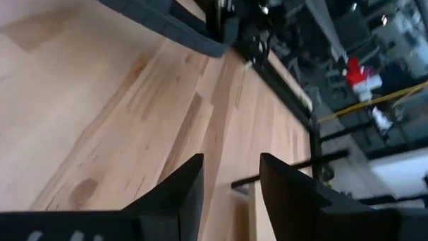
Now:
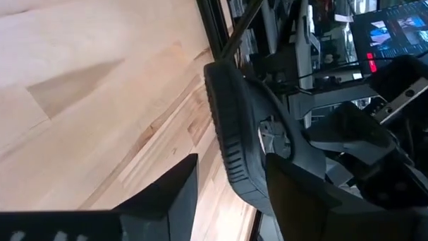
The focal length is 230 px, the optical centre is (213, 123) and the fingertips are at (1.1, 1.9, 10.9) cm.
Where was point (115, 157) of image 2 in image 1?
[111, 85]
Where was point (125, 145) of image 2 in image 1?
[117, 74]
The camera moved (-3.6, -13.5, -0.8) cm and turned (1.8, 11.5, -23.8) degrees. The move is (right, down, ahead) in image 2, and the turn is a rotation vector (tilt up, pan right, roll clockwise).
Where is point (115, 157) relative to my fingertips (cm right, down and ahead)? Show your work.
Match in image 1: (111, 85)
Lens distortion: small
Without the rotation = (111, 85) rotated by (-1.8, -11.5, 23.8) degrees = (78, 37)
Shift in y = 37 − 157 = -120 px
Pixels from centre = 37 − 123 = -86 px
Depth = (focal length × move down − pixels from centre × move ahead) / shift = (230 × (-13.5) − (-86) × (-0.8)) / (-120) = (-3105 − 68.8) / (-120) = -3173.8 / (-120) = 26.4 cm
Right of the camera ≈ -11.4 cm
Down from the camera ≈ 4.0 cm
From the fingertips = (right, down, depth) − fingertips = (-11.4, 4.0, 26.4) − (1.1, 1.9, 10.9) = (-12.5, 2.1, 15.5) cm
Between the fingers? no
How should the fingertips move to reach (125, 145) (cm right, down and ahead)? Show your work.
Match in image 1: (117, 74)
Lens distortion: small
Without the rotation = (117, 74) rotated by (-1.8, -11.5, 23.8) degrees = (90, 29)
Shift in y = 29 − 145 = -116 px
Pixels from centre = 29 − 123 = -94 px
Depth = (focal length × move down − pixels from centre × move ahead) / shift = (230 × (-13.5) − (-94) × (-0.8)) / (-116) = (-3105 − 75.2) / (-116) = -3180.2 / (-116) = 27.4 cm
Right of the camera ≈ -10.7 cm
Down from the camera ≈ 2.6 cm
From the fingertips = (right, down, depth) − fingertips = (-10.7, 2.6, 27.4) − (1.1, 1.9, 10.9) = (-11.8, 0.7, 16.5) cm
Between the fingers? no
